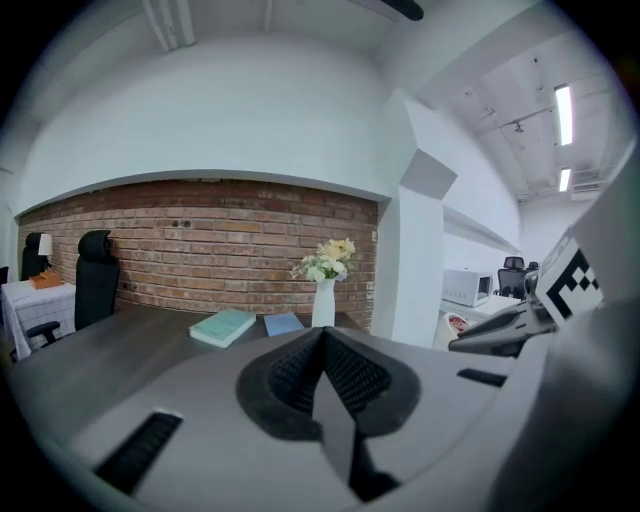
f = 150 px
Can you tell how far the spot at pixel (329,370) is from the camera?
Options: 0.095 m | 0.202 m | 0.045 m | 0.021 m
0.095 m

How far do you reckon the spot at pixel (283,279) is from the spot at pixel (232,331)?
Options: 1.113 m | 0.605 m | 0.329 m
0.329 m

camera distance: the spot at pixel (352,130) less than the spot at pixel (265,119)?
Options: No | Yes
No

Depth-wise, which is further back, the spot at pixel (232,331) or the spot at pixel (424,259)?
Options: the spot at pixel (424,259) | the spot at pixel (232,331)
the spot at pixel (424,259)

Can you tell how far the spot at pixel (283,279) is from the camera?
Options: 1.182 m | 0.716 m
0.716 m

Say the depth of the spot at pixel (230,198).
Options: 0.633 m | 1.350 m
0.633 m

